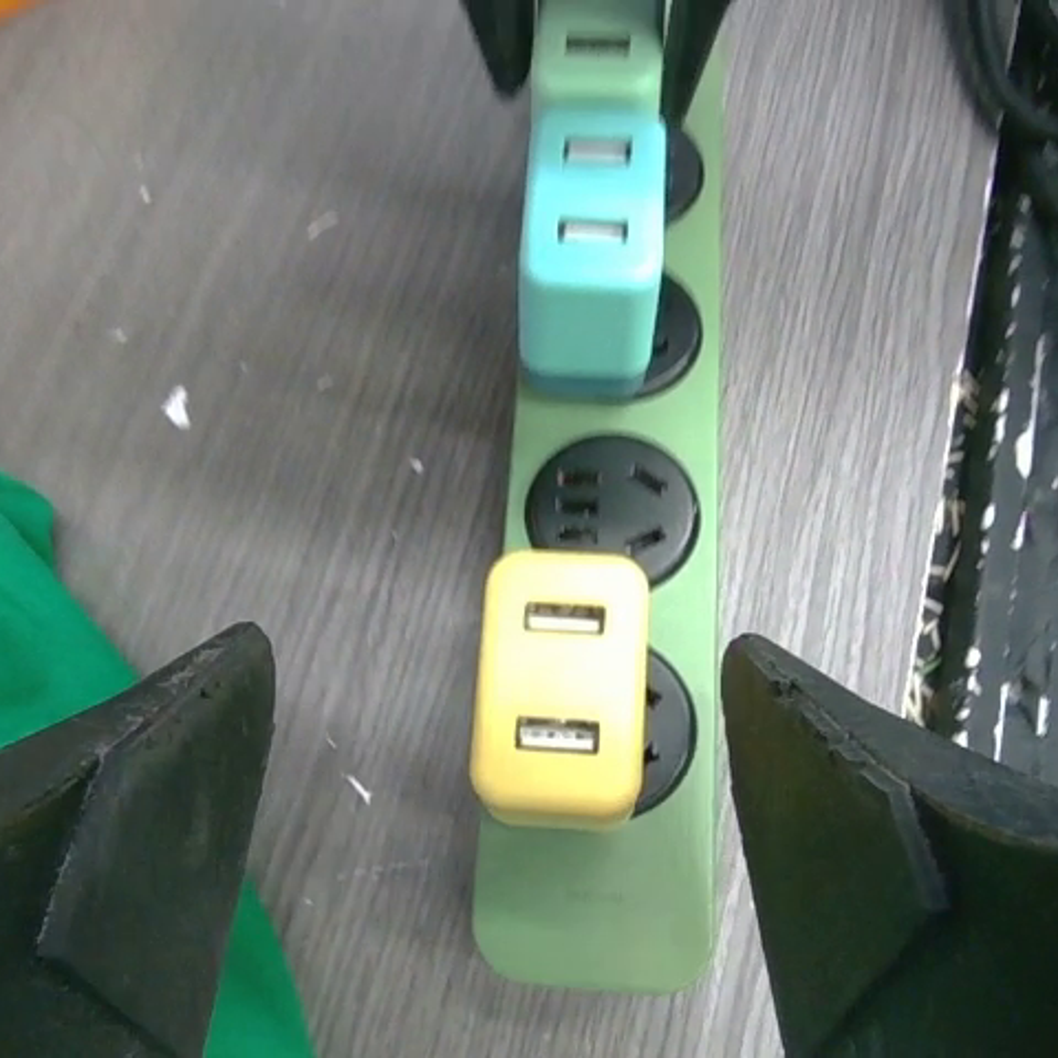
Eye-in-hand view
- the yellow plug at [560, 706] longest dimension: 1.7 inches
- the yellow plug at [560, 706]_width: 1.0 inches
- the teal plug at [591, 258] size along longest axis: 2.2 inches
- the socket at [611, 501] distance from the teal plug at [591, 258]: 2.1 inches
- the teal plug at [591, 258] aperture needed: 1.0 inches
